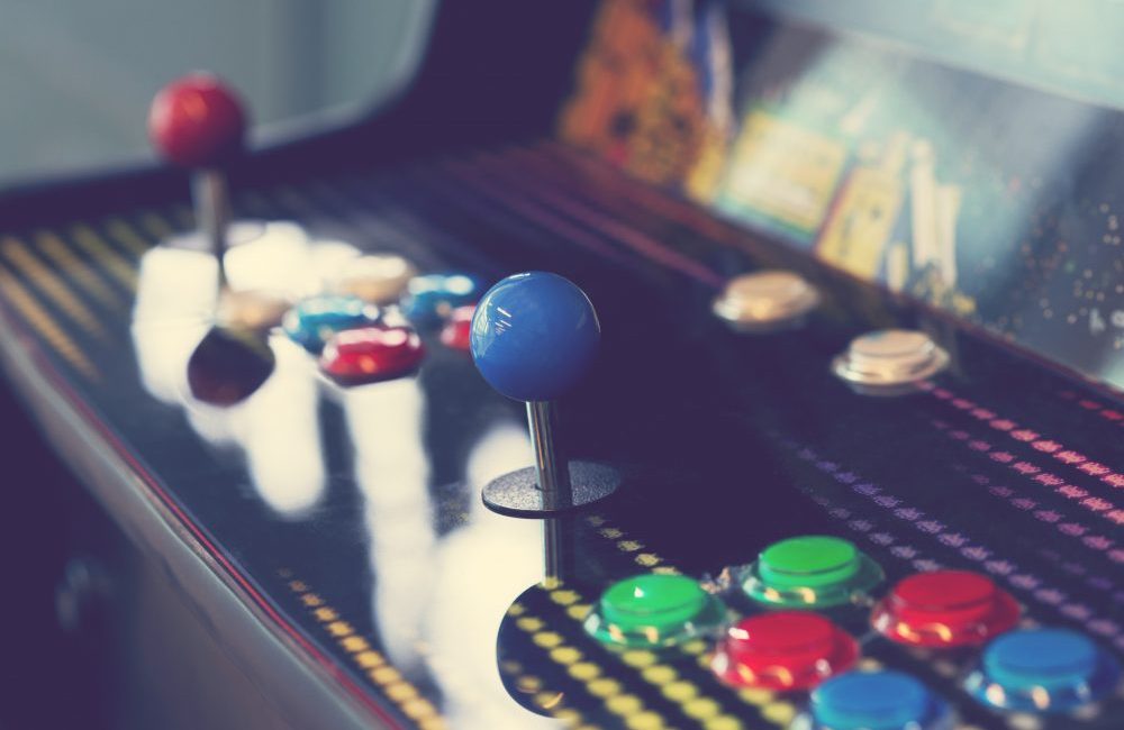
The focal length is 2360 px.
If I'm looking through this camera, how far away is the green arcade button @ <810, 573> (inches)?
21.7 in

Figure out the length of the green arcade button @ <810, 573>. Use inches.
1.3 in

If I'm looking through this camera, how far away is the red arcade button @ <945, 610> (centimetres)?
52.7 cm

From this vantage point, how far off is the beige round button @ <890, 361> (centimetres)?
66.9 cm

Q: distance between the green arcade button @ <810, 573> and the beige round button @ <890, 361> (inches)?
5.2 in

